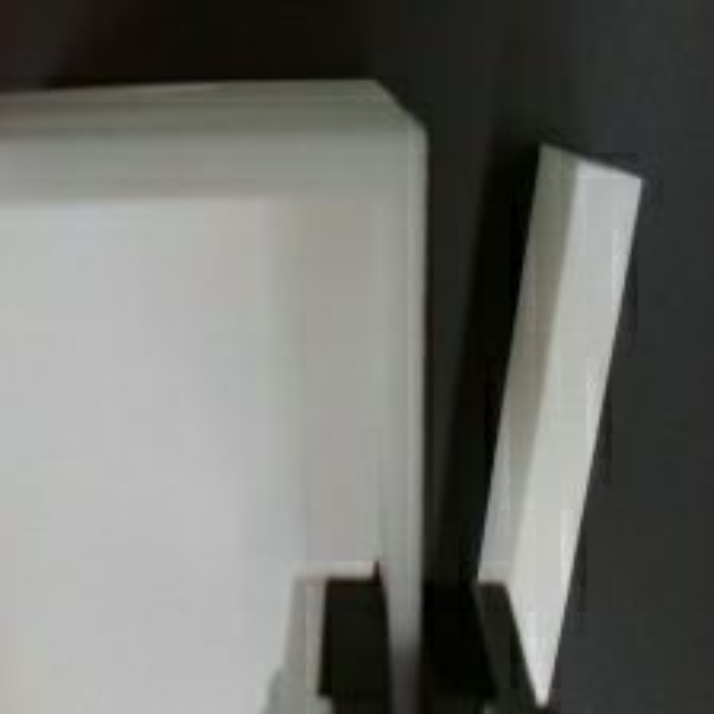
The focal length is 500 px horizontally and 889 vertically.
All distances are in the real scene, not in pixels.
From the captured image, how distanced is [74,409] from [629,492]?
0.202 metres

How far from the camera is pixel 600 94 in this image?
17.9 cm

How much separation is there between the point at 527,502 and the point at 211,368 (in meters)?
0.107

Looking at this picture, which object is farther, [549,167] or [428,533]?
[428,533]

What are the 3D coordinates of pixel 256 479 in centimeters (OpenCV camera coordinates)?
(-3.0, 2.1, 14.4)

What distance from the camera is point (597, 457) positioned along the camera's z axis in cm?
20.3

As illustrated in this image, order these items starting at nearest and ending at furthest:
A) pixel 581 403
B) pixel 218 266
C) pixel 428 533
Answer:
1. pixel 218 266
2. pixel 581 403
3. pixel 428 533

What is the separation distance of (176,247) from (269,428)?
37 millimetres

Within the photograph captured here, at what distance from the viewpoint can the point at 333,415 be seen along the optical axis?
0.470 ft

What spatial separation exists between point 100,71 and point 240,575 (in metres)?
0.106

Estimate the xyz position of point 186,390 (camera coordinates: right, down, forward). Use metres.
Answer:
(-0.049, 0.006, 0.140)

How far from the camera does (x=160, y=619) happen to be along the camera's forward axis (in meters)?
0.149

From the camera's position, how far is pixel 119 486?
0.143 meters

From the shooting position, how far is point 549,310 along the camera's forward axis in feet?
0.539

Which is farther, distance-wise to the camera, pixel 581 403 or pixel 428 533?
pixel 428 533

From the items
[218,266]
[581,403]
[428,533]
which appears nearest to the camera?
[218,266]

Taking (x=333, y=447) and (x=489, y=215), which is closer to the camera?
(x=333, y=447)

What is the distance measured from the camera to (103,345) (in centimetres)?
13.8

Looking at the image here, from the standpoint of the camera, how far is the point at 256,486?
144 mm

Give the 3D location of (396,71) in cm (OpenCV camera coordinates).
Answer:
(1.2, -5.4, 17.4)

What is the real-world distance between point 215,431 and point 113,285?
0.035m

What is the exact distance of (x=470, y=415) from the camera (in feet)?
0.650

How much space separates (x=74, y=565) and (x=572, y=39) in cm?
18.5
